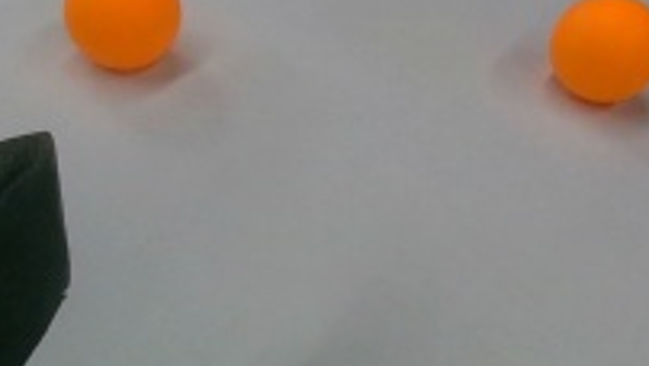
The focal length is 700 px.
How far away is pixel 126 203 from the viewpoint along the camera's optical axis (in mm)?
203

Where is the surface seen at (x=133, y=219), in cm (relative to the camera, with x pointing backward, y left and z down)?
(-19.8, 5.4, 1.0)

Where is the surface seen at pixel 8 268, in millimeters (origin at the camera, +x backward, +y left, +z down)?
(-72, 33, 9)

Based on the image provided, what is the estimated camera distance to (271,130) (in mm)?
234

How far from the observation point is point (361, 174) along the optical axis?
0.729 feet

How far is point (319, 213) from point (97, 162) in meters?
0.070

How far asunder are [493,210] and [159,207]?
10.1cm

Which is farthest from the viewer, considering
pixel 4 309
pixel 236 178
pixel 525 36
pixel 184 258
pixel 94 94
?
pixel 525 36

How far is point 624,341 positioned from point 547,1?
18.6 cm

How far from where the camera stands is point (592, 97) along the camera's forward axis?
254 millimetres

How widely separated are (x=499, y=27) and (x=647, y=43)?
0.073 meters

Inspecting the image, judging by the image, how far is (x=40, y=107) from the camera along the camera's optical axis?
228mm

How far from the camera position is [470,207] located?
8.57 inches

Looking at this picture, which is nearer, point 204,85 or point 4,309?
point 4,309

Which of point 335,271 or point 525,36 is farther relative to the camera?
point 525,36

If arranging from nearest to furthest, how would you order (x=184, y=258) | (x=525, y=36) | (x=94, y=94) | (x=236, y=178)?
(x=184, y=258) < (x=236, y=178) < (x=94, y=94) < (x=525, y=36)

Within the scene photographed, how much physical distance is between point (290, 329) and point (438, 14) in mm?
176

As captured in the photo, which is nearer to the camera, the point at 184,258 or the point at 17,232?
the point at 17,232

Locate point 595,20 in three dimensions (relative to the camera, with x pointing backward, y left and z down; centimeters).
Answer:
(-24.1, -9.5, -5.7)

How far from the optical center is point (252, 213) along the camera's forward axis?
206mm

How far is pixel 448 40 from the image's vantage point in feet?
0.946

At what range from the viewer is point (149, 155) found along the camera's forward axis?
0.713 ft

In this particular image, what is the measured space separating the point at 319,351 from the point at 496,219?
73 mm
